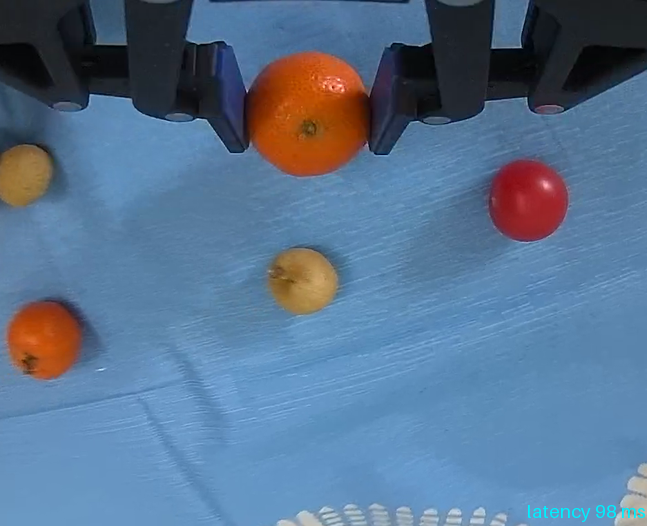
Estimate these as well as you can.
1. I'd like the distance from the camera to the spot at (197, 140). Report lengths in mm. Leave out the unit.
184
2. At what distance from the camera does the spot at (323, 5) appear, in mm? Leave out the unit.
162
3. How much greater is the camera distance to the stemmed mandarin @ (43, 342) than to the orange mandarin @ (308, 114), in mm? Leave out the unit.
78
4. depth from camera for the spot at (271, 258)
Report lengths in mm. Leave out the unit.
205
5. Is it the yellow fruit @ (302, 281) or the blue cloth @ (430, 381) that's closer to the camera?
yellow fruit
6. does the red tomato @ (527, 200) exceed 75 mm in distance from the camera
yes
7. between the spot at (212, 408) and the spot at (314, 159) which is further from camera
spot at (212, 408)
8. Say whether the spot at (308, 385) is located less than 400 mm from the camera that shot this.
yes
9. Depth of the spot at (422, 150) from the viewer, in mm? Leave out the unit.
184
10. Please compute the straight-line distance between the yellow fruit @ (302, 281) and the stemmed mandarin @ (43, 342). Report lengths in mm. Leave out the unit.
122
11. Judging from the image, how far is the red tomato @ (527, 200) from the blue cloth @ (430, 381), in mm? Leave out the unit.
98
